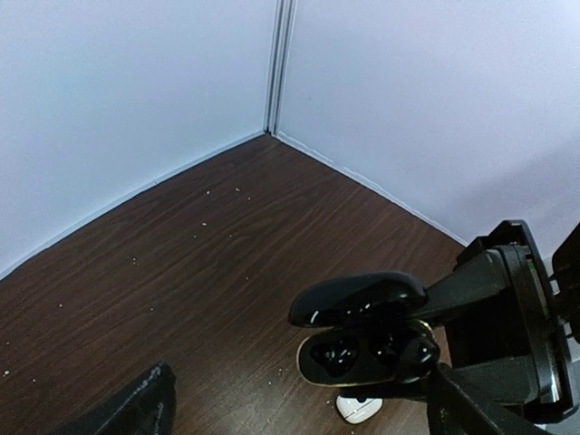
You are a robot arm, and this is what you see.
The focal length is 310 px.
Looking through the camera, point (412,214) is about 66.3 centimetres away.
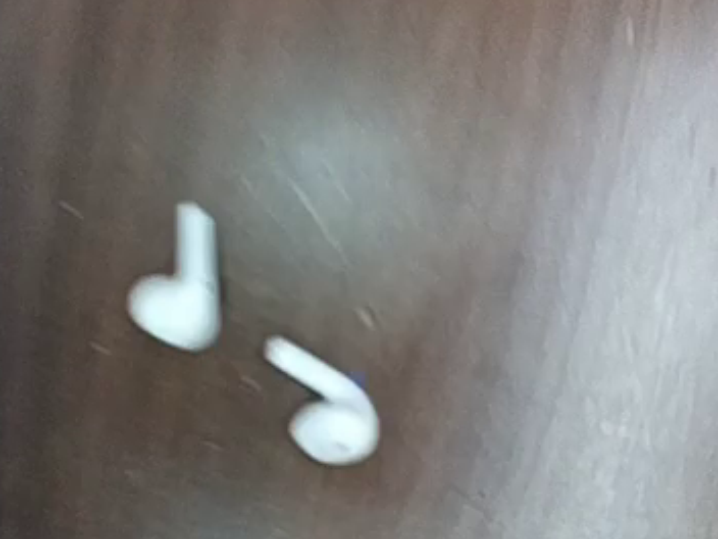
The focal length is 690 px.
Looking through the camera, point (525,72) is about 15.4 centimetres away.
